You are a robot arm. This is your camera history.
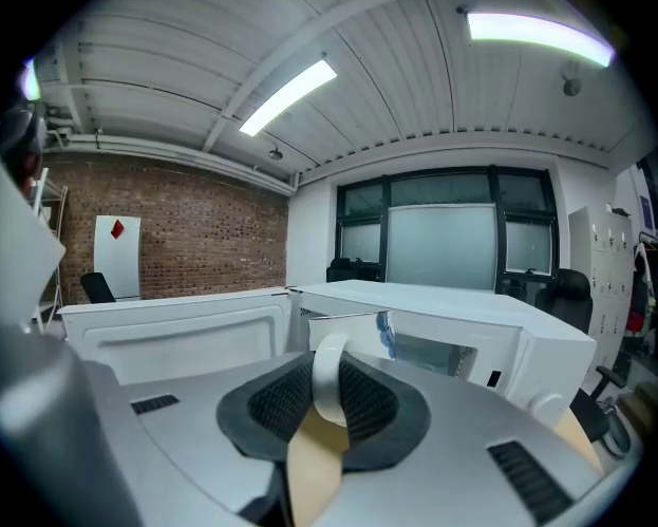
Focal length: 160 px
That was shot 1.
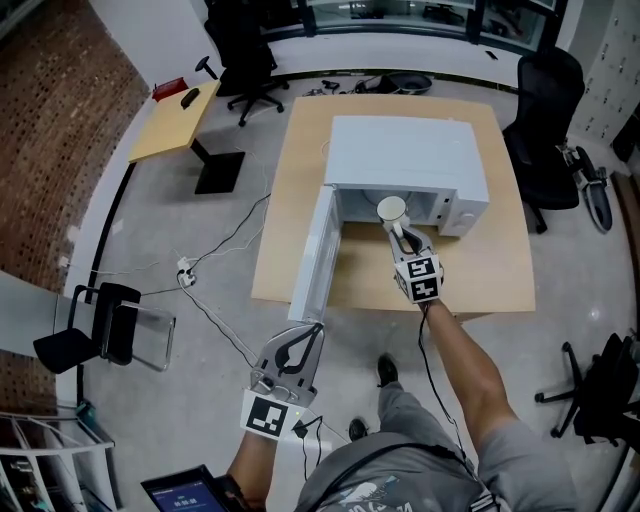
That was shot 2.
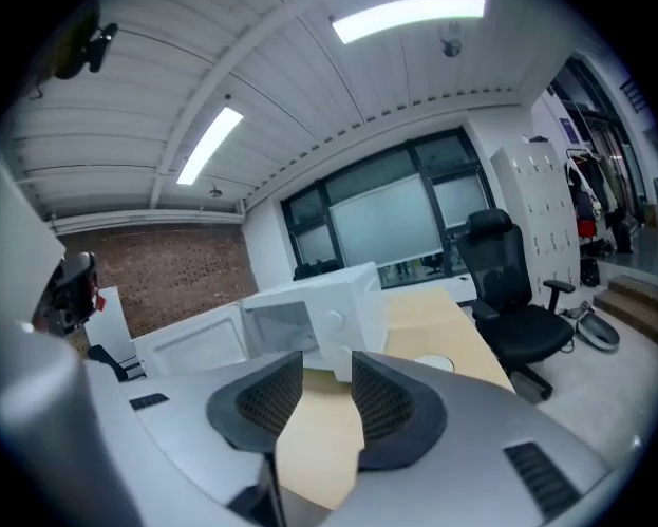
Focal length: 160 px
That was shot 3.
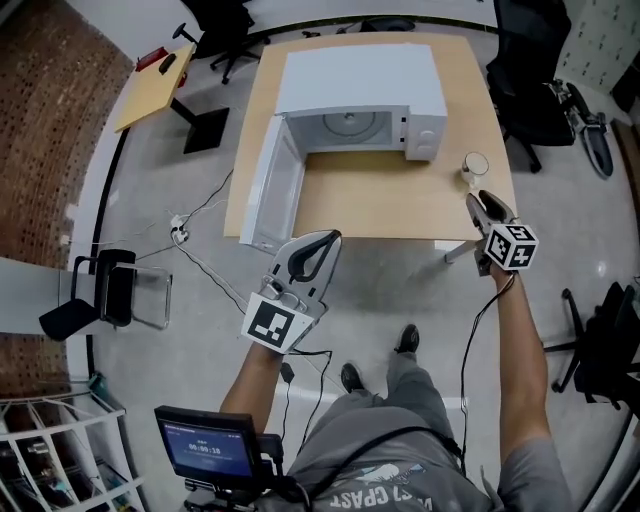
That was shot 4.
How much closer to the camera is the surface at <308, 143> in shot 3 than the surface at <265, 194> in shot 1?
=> 0.77 m
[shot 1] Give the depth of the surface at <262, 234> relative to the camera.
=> 2.95 m
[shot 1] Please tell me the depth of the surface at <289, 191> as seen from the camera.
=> 3.06 m
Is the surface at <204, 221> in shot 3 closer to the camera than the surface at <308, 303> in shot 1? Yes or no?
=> no
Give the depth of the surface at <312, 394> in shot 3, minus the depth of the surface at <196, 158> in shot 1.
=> -1.33 m
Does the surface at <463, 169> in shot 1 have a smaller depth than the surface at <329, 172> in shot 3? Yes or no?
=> yes
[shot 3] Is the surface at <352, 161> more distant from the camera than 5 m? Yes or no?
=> no
